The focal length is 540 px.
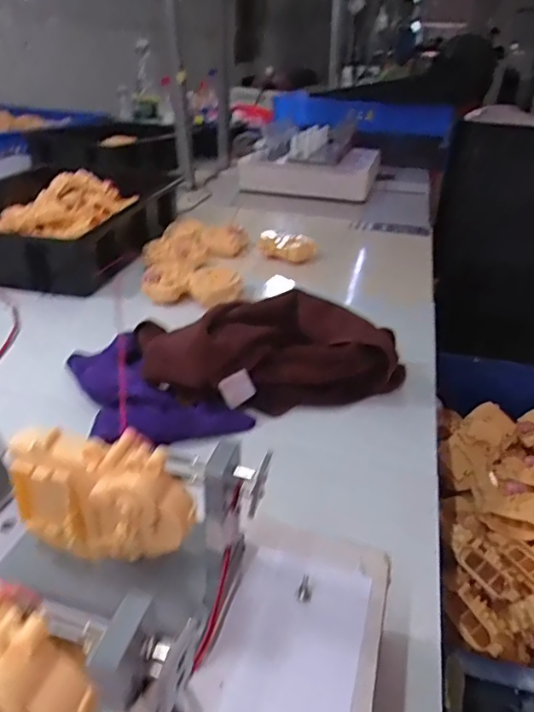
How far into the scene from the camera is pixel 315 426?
0.537 metres

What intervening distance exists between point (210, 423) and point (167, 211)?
2.241 ft

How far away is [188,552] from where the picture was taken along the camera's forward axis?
0.300m

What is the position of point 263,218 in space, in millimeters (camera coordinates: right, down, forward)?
(-9, -322, 1274)

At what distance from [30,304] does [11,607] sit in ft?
2.087

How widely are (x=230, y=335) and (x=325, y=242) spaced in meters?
0.814

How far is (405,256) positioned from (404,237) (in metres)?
0.040

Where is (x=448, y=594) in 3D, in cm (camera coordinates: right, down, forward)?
(17.4, 22.9, 52.1)

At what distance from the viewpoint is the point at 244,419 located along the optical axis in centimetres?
53.9

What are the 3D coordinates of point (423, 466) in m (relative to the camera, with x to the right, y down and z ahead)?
(0.143, 0.101, 0.497)

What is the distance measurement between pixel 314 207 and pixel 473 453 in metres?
0.865

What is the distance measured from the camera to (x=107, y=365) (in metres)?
0.577

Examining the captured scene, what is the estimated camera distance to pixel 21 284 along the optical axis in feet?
2.613

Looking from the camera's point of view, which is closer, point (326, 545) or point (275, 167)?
point (326, 545)

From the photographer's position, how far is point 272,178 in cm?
145.3

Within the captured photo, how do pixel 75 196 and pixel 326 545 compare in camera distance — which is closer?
pixel 326 545

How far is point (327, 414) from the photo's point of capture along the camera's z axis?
55.8 centimetres

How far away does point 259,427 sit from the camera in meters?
0.537

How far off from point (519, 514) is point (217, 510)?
415mm

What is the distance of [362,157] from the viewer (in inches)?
67.22

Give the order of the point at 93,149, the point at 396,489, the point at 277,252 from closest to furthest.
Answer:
the point at 396,489 < the point at 277,252 < the point at 93,149

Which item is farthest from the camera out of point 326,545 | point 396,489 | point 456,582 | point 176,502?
point 456,582

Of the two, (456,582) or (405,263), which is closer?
(456,582)
